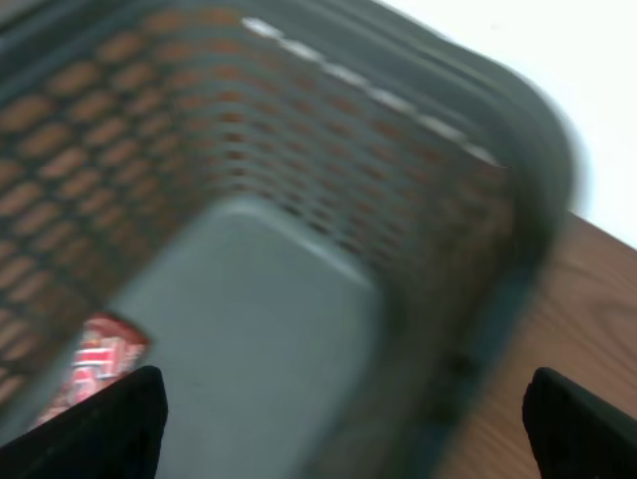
Query: If I wanted my jaws lined up with the red snack packet, how far would I slide sideways, in centimetres?
Result: left: 20.2 cm
Query: how far do the fingers have to go forward to get to the red snack packet
(Unit: centimetres)
Result: 23.1 cm
